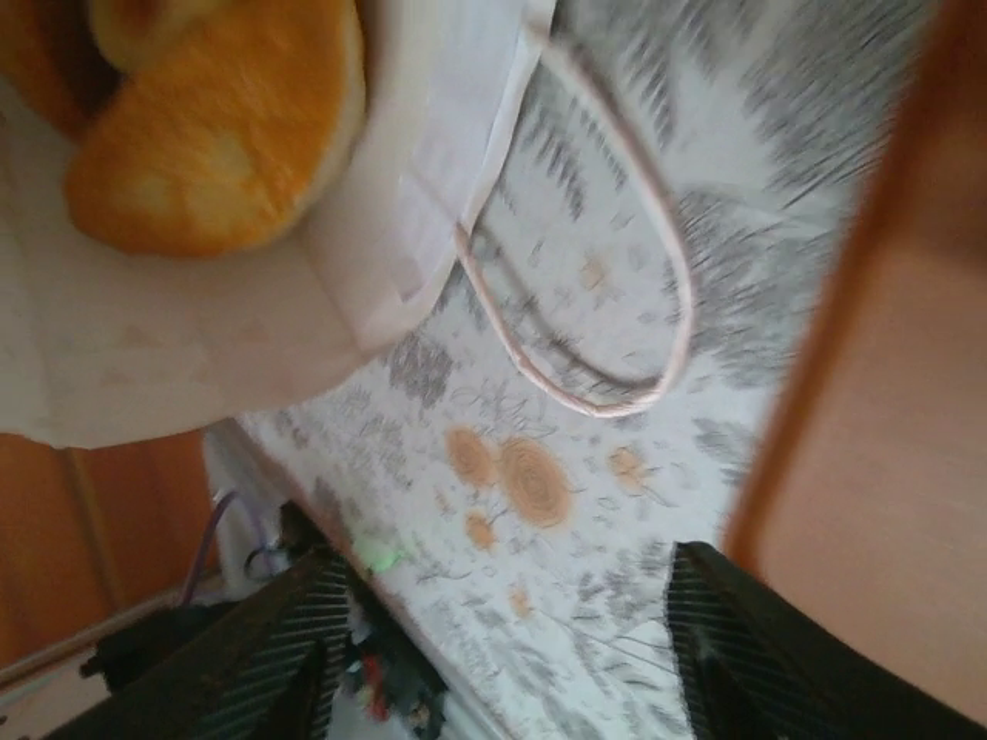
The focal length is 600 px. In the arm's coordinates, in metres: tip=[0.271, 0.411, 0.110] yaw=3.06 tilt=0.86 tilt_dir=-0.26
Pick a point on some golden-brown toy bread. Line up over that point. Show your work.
Golden-brown toy bread: at (216, 139)
Spot straight below the gripper: (777, 419)
Error right in the picture ≈ -0.179 m
Error up in the picture ≈ 0.074 m
Picture right, in the arm's axes = (cos(yaw), sin(yaw)) = (cos(3.06), sin(3.06)) = (-0.997, 0.082)
Picture up, in the arm's axes = (-sin(yaw), cos(yaw)) = (-0.082, -0.997)
Move = error right * picture right + error up * picture up = -0.179 * (-0.997, 0.082) + 0.074 * (-0.082, -0.997) = (0.172, -0.088) m
New position = tip + move = (0.271, 0.411) + (0.172, -0.088) = (0.443, 0.323) m
Distance to move = sqrt(0.172^2 + (-0.088)^2) = 0.193 m
Lined up before the move (within 0.02 m)? 0.193 >= 0.02, so no
